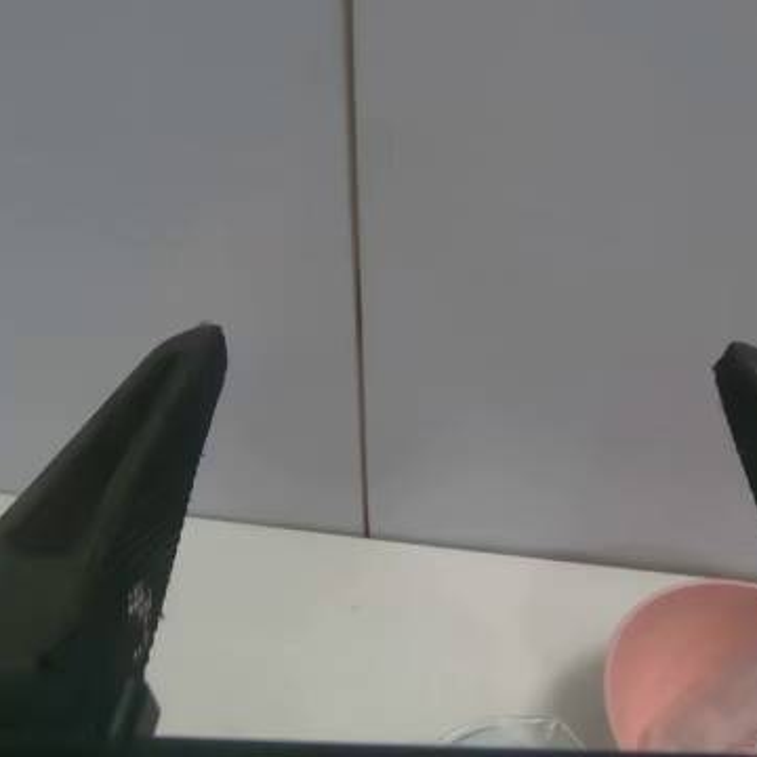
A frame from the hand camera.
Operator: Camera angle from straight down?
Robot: 54 degrees
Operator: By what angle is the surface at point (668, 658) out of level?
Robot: 59 degrees
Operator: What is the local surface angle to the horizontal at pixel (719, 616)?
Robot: 67 degrees
